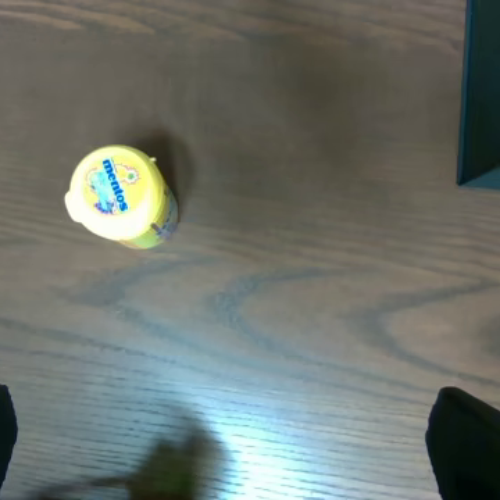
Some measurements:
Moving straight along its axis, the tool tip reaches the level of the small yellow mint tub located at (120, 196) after 179 mm.
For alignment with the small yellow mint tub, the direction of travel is left.
